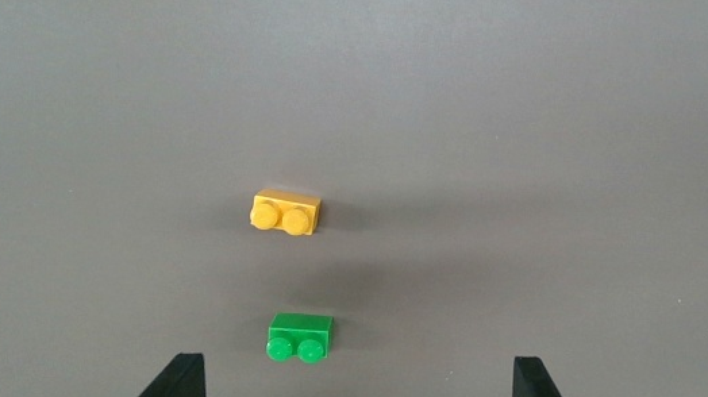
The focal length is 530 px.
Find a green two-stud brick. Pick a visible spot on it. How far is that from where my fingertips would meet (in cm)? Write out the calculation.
Where the fingertips would meet: pixel (361, 368), depth ≈ 16.4 cm
Green two-stud brick: pixel (301, 334), depth ≈ 54.7 cm
Forward = object depth − fingertip depth = 54.7 − 16.4 = 38.3 cm
Right of the fingertips ≈ -8.7 cm
Down from the fingertips ≈ 10.9 cm
Total distance = √(forward² + right² + down²) = √(38.3² + (-8.7)² + 10.9²) = 40.8 cm
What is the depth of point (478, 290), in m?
0.581
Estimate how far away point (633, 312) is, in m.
0.586
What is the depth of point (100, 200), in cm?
56.3
